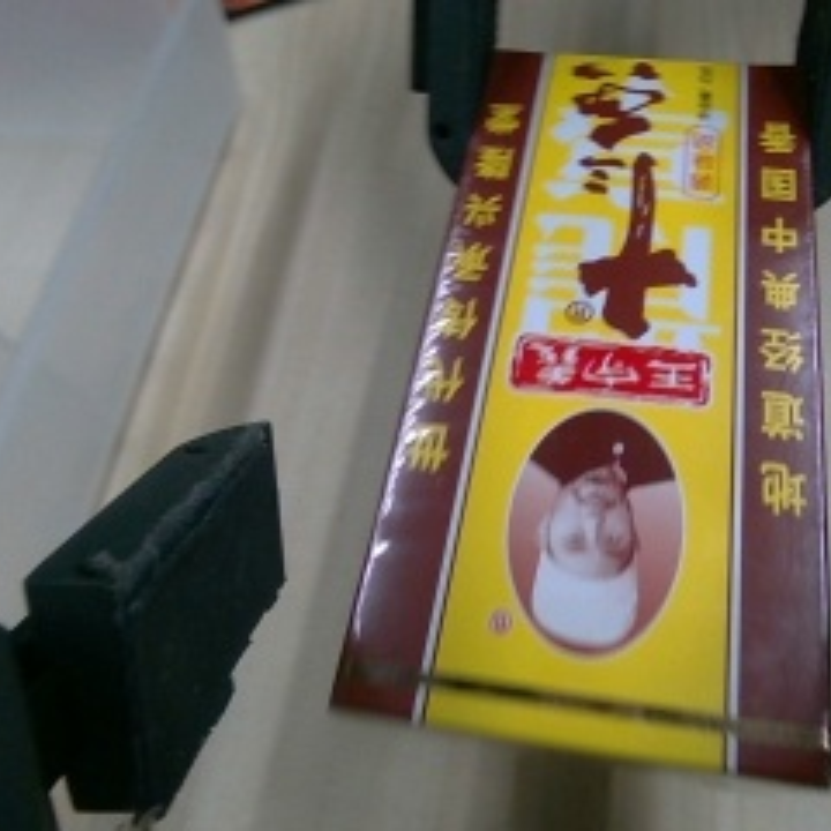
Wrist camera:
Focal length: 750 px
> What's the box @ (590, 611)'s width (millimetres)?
59 millimetres or so.
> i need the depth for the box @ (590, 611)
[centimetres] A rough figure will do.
I'd estimate 10 centimetres.
